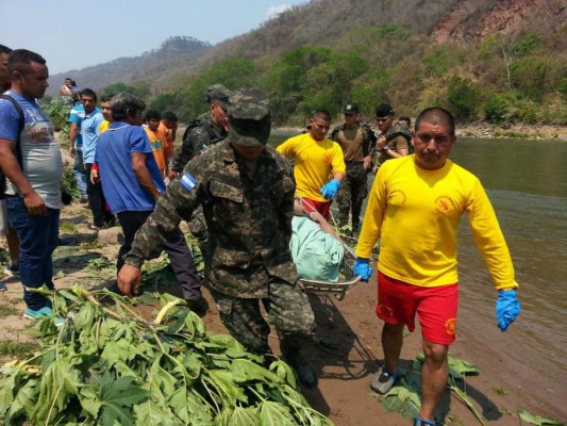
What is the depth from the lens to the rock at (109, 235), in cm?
642.6
